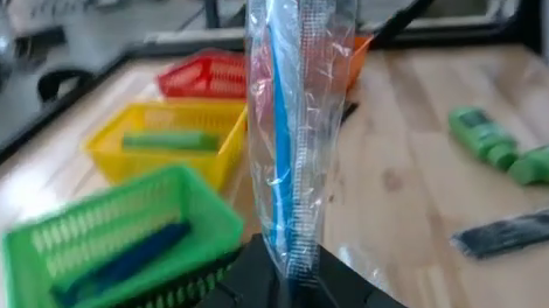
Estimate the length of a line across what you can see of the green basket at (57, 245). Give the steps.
Actual span ~ 17.4 cm
Edge pixels: (8, 304), (234, 211)
Span in pixels = sqrt((234 - 8)**2 + (304 - 211)**2) = 244 px
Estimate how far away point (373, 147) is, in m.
0.494
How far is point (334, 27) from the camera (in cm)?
9.5
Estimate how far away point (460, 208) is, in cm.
37.5
